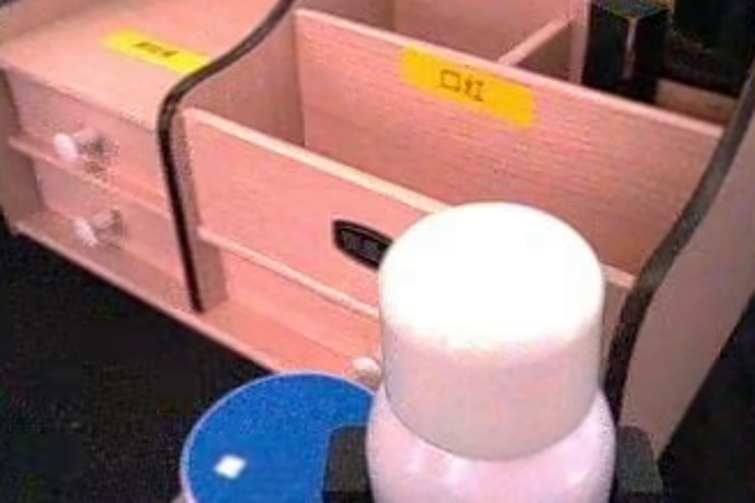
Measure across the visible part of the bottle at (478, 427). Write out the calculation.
Actual span ≈ 3.8 cm
Edges: (368, 433), (611, 421)
Span in the image = √((611 − 368)² + (433 − 421)²) = 243 px
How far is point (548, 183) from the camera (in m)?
0.294
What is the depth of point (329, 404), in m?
0.236
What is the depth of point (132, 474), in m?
0.283
